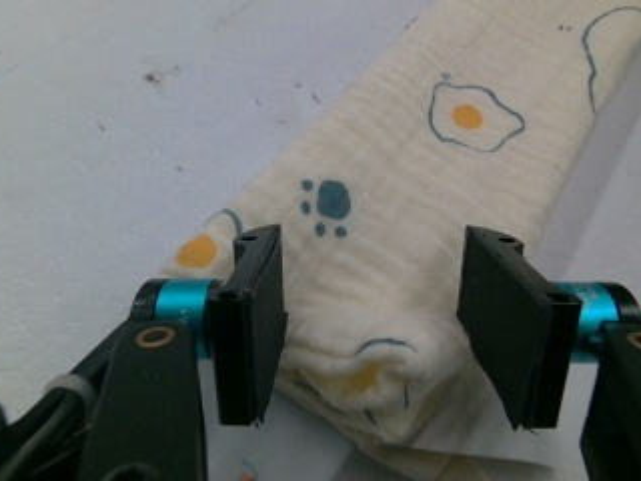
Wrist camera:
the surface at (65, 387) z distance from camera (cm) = 6.1
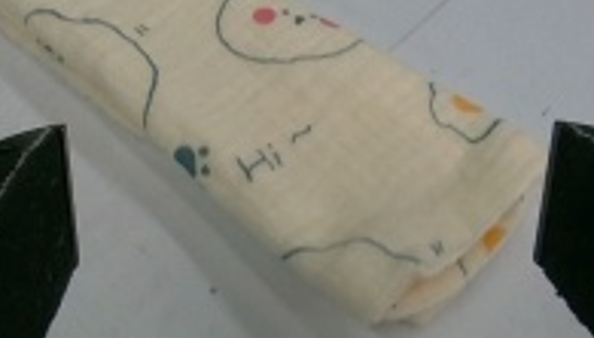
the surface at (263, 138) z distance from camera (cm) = 19.3
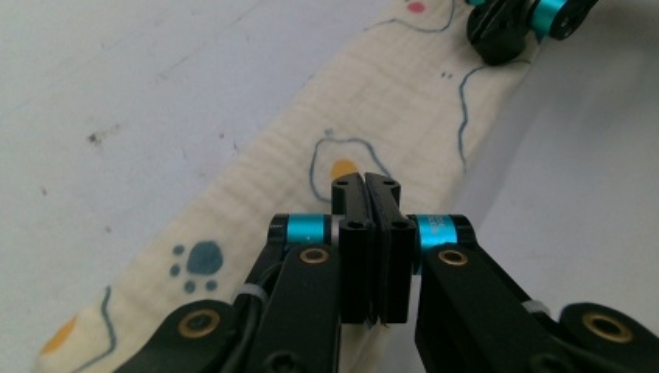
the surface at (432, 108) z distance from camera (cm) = 14.0
